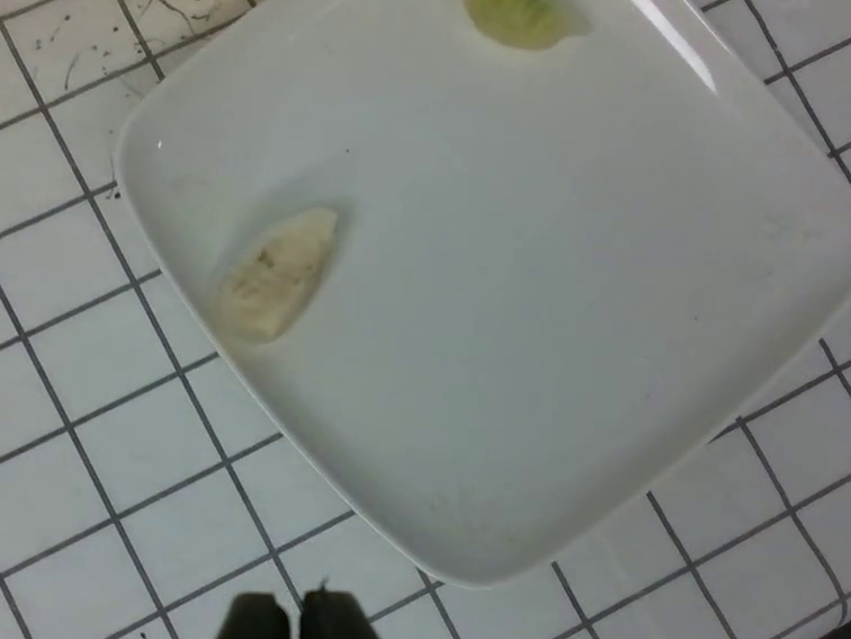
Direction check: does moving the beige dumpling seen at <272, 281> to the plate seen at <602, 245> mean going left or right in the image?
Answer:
right
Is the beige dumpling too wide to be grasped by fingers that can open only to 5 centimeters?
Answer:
No
